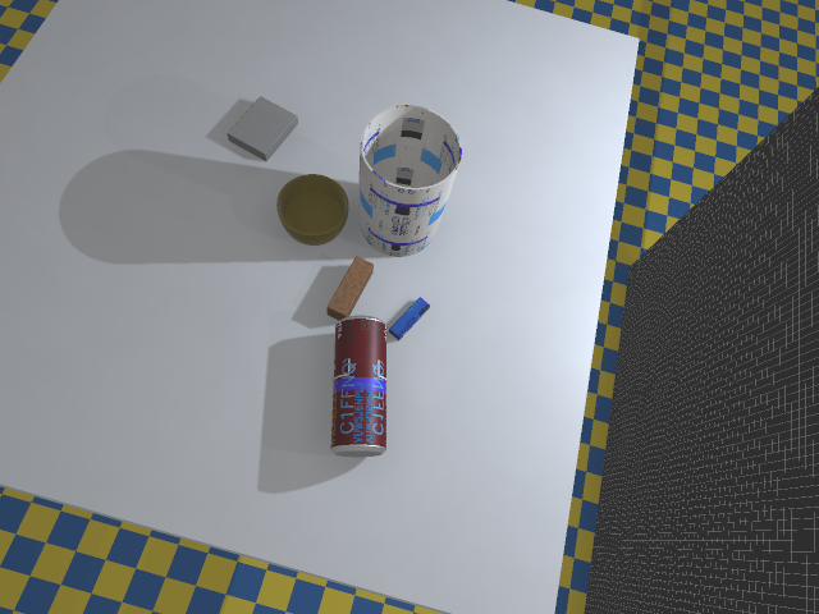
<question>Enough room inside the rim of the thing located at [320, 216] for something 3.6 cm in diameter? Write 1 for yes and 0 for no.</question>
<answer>1</answer>
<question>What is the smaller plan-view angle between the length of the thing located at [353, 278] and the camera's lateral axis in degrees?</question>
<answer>65 degrees</answer>
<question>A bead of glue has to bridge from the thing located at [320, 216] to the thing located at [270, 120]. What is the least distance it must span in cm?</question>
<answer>5.7 cm</answer>
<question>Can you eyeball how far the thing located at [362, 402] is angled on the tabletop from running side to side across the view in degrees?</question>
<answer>89 degrees</answer>
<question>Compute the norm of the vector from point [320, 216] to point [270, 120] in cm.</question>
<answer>13.9 cm</answer>
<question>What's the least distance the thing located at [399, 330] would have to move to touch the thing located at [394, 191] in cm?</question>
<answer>5.5 cm</answer>
